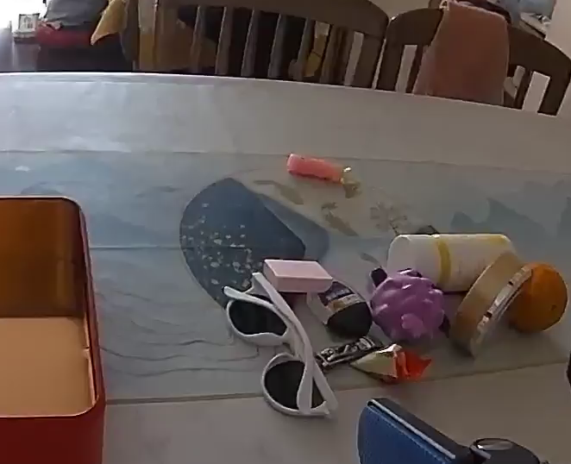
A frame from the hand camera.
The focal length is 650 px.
### Ranking the white bottle @ [448, 259] and the round tin @ [492, 302] by distance from the camera, which comes out farther?
The white bottle

### I'd like to know the distance between the open red tin box @ [22, 452] and the pink tube @ [319, 168]. (in inches)
15.7 inches

### Answer this for the image: the pink block @ [298, 276] closer to the camera than the open red tin box @ [22, 452]? (yes/no)
No

### Depth estimate for the purple spiky toy @ [410, 304], please. (in inches)
16.6 inches

### What distance separates the pink tube @ [319, 168] from the camera in inches?
23.7 inches

